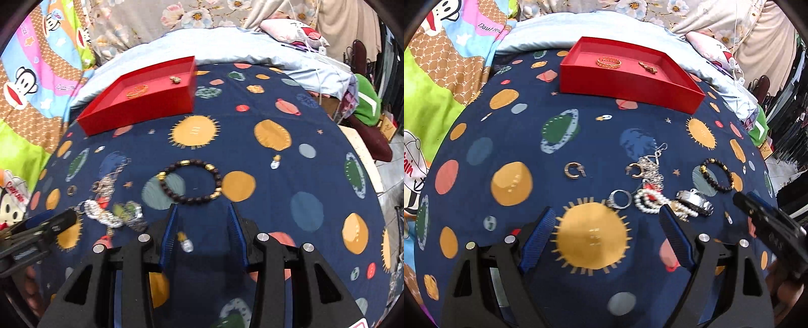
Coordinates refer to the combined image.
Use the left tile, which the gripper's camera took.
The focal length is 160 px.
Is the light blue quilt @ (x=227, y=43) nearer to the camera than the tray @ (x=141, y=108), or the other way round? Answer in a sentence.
Of the light blue quilt @ (x=227, y=43) and the tray @ (x=141, y=108), the one nearer the lens is the tray.
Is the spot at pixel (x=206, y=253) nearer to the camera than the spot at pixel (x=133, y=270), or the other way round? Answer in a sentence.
Of the spot at pixel (x=206, y=253) and the spot at pixel (x=133, y=270), the one nearer the lens is the spot at pixel (x=133, y=270).
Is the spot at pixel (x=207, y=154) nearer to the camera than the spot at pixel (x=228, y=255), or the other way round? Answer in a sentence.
Of the spot at pixel (x=207, y=154) and the spot at pixel (x=228, y=255), the one nearer the lens is the spot at pixel (x=228, y=255).
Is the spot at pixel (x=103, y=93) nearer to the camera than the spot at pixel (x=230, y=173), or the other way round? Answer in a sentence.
Of the spot at pixel (x=103, y=93) and the spot at pixel (x=230, y=173), the one nearer the lens is the spot at pixel (x=230, y=173).
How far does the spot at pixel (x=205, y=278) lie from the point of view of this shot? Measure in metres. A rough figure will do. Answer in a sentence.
Judging by eye, the spot at pixel (x=205, y=278) is 0.11 meters from the camera.
